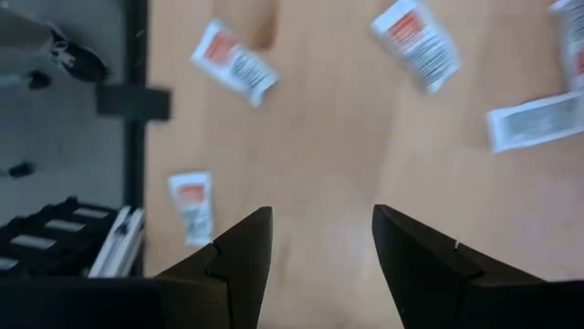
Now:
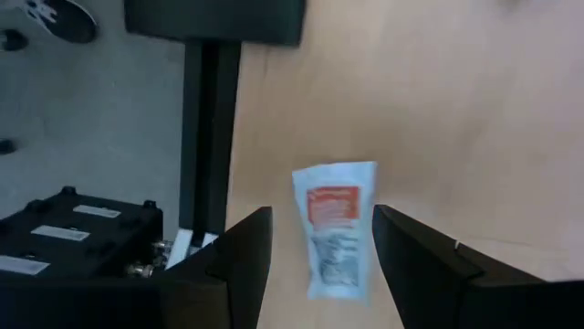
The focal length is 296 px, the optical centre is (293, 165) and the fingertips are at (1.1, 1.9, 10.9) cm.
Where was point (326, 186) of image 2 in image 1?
[187, 184]
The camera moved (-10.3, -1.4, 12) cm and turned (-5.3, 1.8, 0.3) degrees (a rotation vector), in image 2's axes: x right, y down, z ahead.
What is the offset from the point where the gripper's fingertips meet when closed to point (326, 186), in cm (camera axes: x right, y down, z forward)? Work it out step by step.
In image 1: (187, 184)
Lens distortion: small
With the camera's turn undone = (187, 184) rotated by (5.3, -1.8, -0.3) degrees = (177, 157)
Disparity in x = 177 − 326 = -149 px
Pixels from centre = 177 − 293 = -116 px
Depth = (focal length × move right − pixels from centre × move ahead) / disparity = (296 × (-10.3) − (-116) × 12) / (-149) = (-3048.8 − (-1392)) / (-149) = -1656.8 / (-149) = 11.1 cm
Right of the camera = (x − centre x) × depth / focal length = (326 − 293) × 11.1 / 296 = 1.2 cm
Down from the camera = (y − centre y) × depth / focal length = (186 − 165) × 11.1 / 296 = 0.8 cm
Offset = (right, down, depth) − fingertips = (1.2, 0.8, 11.1) − (1.1, 1.9, 10.9) = (0.1, -1.1, 0.2) cm
Would closing now pinch that exact spot? maybe
